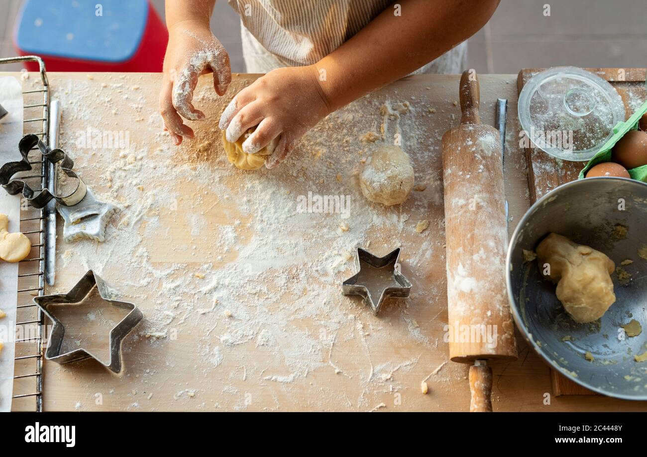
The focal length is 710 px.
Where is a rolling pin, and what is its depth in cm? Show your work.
Location: (476, 246)
Opposite edges: (468, 73), (484, 409)
Size in the image = √((484 - 468)² + (409 - 73)²) = 336 px
Actual size ≈ 36.8 cm
Distance from the camera = focal length · actual size / size in the image = 710 · 36.8 / 336 = 77.8 cm
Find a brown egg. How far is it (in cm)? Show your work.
Location: (607, 170)
Opposite edges: (586, 172), (627, 171)
Size in the image = √((627 - 586)² + (172 - 171)²) = 41 px
Actual size ≈ 4.6 cm
Distance from the camera = focal length · actual size / size in the image = 710 · 4.6 / 41 = 79.7 cm
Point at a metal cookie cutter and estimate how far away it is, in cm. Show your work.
Location: (77, 298)
Opposite edges: (34, 301), (128, 333)
Size in the image = √((128 - 34)² + (333 - 301)²) = 99 px
Actual size ≈ 10.9 cm
Distance from the camera = focal length · actual size / size in the image = 710 · 10.9 / 99 = 78.2 cm
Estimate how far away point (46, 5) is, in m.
1.05
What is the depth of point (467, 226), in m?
0.78
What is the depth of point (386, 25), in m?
0.77
